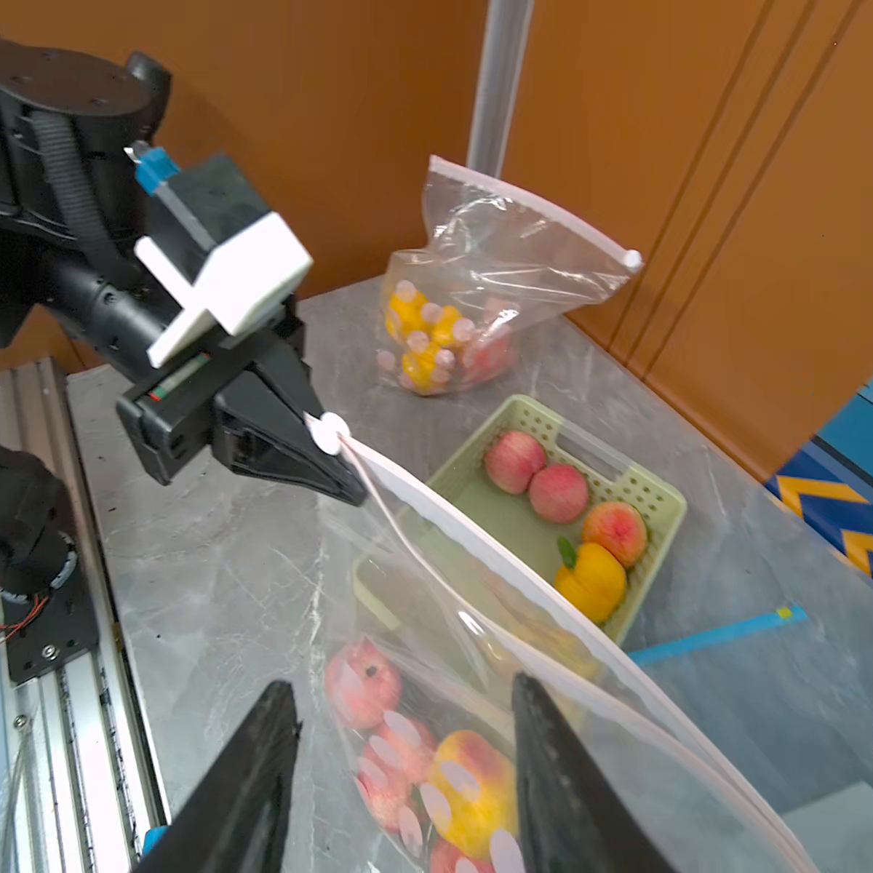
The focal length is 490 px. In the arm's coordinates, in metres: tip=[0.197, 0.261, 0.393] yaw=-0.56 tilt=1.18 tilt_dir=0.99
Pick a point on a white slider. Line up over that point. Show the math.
White slider: pixel (327, 433)
Spot straight below the gripper: (374, 842)
Error right in the picture ≈ -0.033 m
Error up in the picture ≈ 0.119 m
Picture right, in the arm's axes = (cos(yaw), sin(yaw)) = (cos(-0.56), sin(-0.56)) = (0.847, -0.531)
Picture up, in the arm's axes = (-sin(yaw), cos(yaw)) = (0.531, 0.847)
Move = error right × picture right + error up × picture up = -0.033 × (0.847, -0.531) + 0.119 × (0.531, 0.847) = (0.035, 0.118) m
Goal = tip + move = (0.197, 0.261) + (0.035, 0.118) = (0.232, 0.379) m
Length of the move = √(0.035² + 0.118²) = 0.123 m
Lined up already (within 0.02 m)? 0.123 ≥ 0.02, so no
